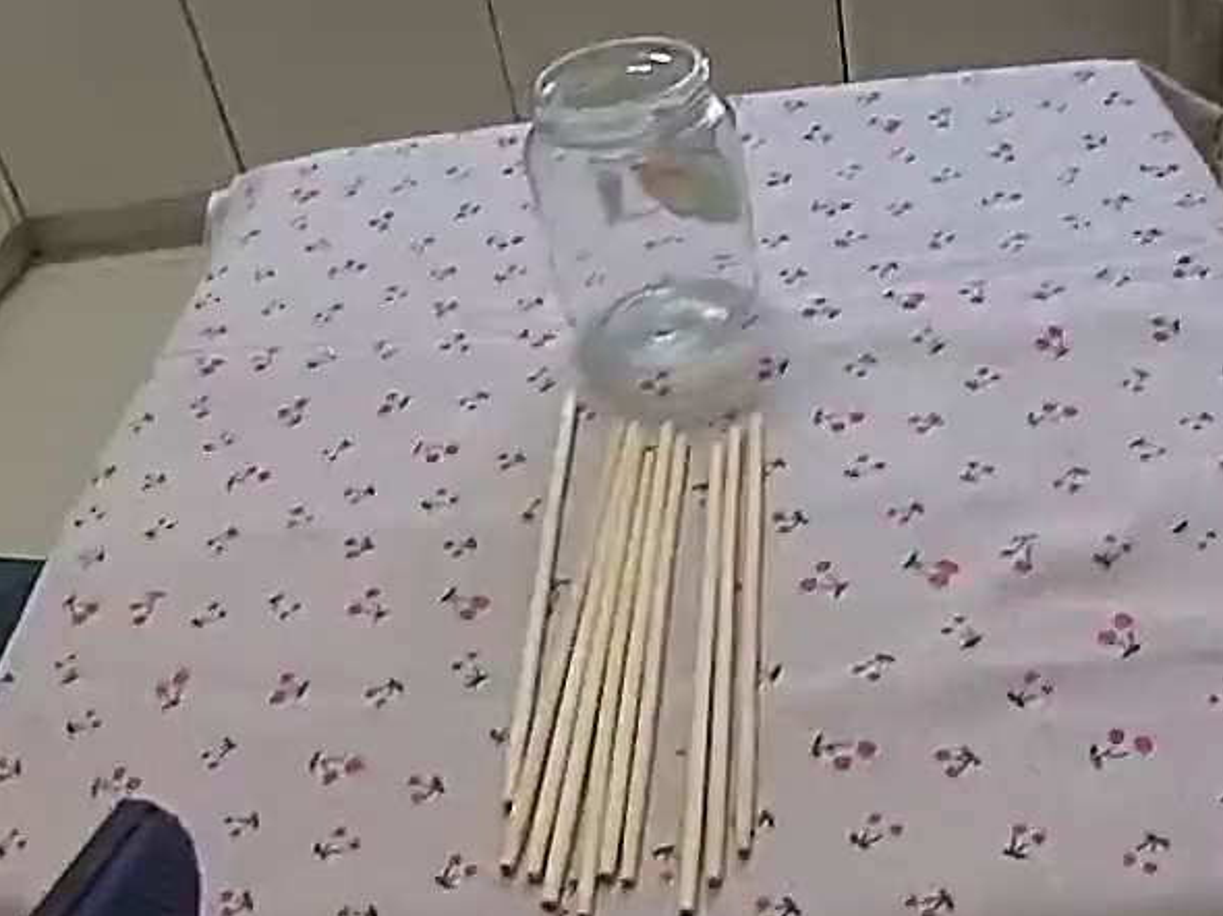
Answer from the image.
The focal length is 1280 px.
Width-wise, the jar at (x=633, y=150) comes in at 8 centimeters.
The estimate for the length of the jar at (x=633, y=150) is 15 centimeters.
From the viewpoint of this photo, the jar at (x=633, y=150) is 46 centimeters away.
